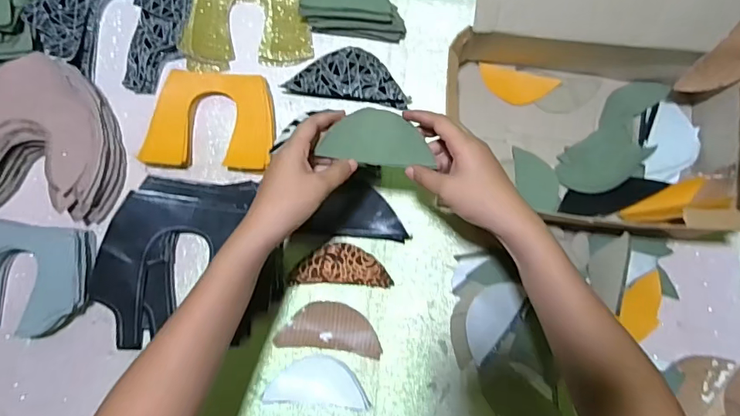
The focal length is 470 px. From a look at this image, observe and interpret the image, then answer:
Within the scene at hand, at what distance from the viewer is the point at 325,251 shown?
558 mm

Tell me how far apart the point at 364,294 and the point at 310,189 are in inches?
8.08

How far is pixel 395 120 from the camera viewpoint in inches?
17.35

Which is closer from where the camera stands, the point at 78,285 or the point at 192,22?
the point at 78,285

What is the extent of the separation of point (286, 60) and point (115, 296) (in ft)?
1.154

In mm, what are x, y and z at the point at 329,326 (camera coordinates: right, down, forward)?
(-45, 134, 544)

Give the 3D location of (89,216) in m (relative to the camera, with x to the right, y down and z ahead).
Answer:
(-0.329, 0.009, 0.565)

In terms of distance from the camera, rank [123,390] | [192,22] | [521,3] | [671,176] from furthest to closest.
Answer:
[192,22] → [671,176] → [521,3] → [123,390]

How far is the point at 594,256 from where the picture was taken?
53.7 centimetres

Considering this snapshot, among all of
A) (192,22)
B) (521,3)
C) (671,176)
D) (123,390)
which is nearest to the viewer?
(123,390)

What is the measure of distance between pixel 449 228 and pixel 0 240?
514 millimetres

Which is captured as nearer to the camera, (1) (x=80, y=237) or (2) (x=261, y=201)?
(2) (x=261, y=201)

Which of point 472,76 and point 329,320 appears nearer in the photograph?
point 329,320

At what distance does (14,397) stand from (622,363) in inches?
24.78

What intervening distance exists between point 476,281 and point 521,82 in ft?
0.873

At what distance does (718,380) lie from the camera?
1.730 feet

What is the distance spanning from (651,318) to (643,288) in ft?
0.119

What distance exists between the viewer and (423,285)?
56.6 centimetres

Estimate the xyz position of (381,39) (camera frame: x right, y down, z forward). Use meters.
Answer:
(0.017, -0.230, 0.636)

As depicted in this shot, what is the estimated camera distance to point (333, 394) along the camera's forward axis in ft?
1.715

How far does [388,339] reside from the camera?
55.6 cm

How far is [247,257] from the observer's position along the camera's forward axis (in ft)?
1.273

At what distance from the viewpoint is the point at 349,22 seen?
609 mm
